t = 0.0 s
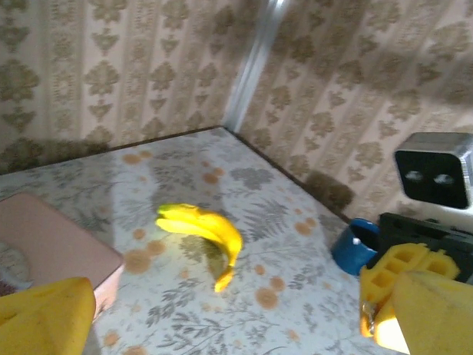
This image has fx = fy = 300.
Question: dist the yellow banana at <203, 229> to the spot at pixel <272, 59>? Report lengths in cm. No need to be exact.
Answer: ~53 cm

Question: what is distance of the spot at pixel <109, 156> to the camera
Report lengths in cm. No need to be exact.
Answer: ~64 cm

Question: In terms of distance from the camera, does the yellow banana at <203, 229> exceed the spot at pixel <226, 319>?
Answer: yes

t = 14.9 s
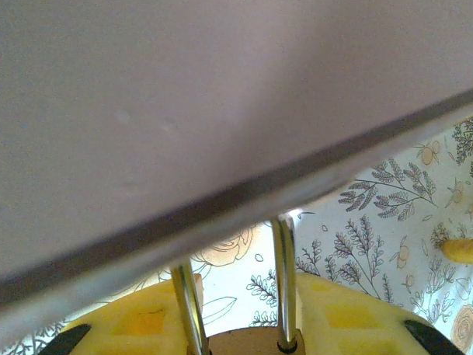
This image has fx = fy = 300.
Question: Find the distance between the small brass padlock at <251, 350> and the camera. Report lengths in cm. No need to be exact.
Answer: ~8 cm

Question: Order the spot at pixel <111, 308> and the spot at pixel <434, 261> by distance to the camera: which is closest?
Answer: the spot at pixel <111, 308>

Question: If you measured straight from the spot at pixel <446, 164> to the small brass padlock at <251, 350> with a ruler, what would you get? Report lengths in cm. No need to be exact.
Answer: ~18 cm

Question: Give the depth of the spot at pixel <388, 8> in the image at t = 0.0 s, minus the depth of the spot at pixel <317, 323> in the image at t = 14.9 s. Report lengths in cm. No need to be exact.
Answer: 56 cm

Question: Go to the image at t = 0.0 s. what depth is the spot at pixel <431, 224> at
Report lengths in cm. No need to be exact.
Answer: ~20 cm

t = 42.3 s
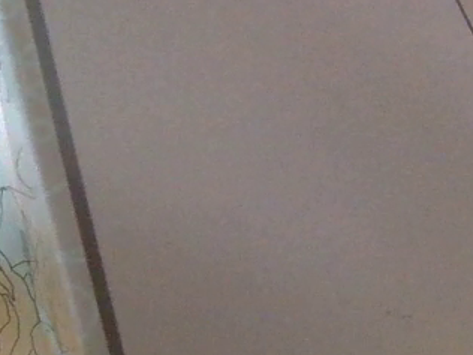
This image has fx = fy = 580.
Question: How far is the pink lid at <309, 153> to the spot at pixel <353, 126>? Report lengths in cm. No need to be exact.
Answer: ~1 cm

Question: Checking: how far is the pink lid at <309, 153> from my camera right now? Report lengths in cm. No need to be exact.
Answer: ~8 cm

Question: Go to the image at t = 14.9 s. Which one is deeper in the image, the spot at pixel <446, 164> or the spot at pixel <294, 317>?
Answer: the spot at pixel <446, 164>

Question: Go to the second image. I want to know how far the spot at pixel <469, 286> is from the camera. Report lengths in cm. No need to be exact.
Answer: ~22 cm

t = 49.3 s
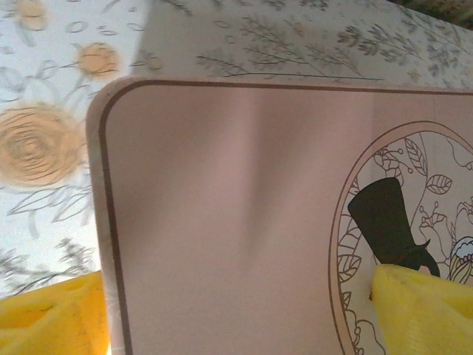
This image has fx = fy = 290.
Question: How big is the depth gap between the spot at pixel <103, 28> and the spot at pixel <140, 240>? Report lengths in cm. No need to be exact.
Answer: ~9 cm

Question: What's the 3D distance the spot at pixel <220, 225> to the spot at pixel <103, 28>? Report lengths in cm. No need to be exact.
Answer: ~15 cm

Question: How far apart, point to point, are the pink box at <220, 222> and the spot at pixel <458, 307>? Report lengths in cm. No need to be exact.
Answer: ~6 cm

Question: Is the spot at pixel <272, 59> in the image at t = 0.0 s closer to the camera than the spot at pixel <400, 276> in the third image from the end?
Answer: no

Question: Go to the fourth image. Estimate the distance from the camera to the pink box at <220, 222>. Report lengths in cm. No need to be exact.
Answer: ~7 cm

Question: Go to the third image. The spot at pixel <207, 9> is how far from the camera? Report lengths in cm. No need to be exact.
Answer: ~8 cm

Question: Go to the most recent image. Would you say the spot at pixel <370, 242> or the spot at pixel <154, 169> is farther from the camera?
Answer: the spot at pixel <370, 242>

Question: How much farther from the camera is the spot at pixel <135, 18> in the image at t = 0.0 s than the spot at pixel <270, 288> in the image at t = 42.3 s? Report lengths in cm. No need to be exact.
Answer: 46 cm

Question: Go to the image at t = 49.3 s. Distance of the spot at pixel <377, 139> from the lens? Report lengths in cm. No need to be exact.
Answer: ~10 cm

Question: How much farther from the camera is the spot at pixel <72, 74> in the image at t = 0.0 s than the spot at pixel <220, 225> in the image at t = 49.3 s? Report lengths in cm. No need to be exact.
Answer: 44 cm

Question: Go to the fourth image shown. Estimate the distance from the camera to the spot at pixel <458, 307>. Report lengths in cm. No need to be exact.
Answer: ~7 cm

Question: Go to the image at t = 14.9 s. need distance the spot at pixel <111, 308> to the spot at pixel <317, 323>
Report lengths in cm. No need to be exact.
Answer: ~5 cm

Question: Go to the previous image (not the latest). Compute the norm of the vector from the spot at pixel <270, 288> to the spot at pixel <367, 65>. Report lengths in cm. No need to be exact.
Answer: ~4 cm

